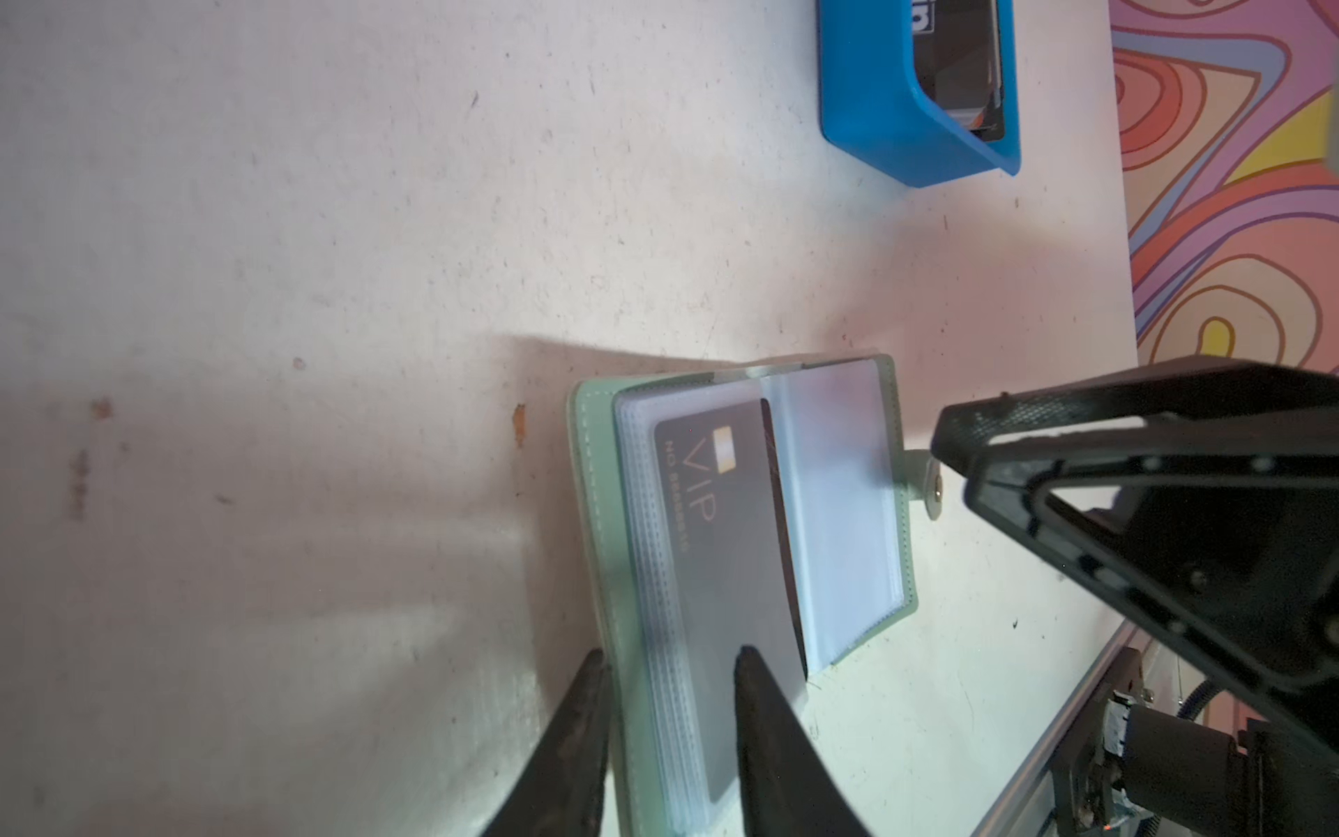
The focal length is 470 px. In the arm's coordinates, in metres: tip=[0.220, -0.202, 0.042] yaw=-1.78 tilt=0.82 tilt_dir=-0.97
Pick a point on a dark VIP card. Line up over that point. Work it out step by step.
Dark VIP card: pixel (713, 448)
Going straight down, the gripper lands at: (629, 657)
Gap right in the image ~ 0.025 m
Gap up in the image ~ 0.044 m
Image right, in the arm's axes = (cos(yaw), sin(yaw)) = (cos(-1.78), sin(-1.78)) = (-0.208, -0.978)
Image up, in the arm's axes = (-sin(yaw), cos(yaw)) = (0.978, -0.208)
Move = gap right * image right + gap up * image up = 0.025 * (-0.208, -0.978) + 0.044 * (0.978, -0.208) = (0.038, -0.034) m
New position = tip + move = (0.220, -0.202) + (0.038, -0.034) = (0.258, -0.236) m
Length of the move = sqrt(0.038**2 + (-0.034)**2) = 0.051 m
Lined up already (within 0.02 m)? 0.051 >= 0.02, so no
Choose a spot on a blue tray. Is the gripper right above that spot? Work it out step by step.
Blue tray: pixel (886, 123)
Going straight down, the gripper lands at: (629, 657)
Gap right in the image ~ 0.100 m
Gap up in the image ~ 0.154 m
Image right, in the arm's axes = (cos(yaw), sin(yaw)) = (cos(-1.78), sin(-1.78)) = (-0.208, -0.978)
Image up, in the arm's axes = (-sin(yaw), cos(yaw)) = (0.978, -0.208)
Move = gap right * image right + gap up * image up = 0.100 * (-0.208, -0.978) + 0.154 * (0.978, -0.208) = (0.130, -0.130) m
New position = tip + move = (0.220, -0.202) + (0.130, -0.130) = (0.350, -0.332) m
Length of the move = sqrt(0.130**2 + (-0.130)**2) = 0.184 m
Lined up (within 0.02 m)? 0.184 >= 0.02, so no
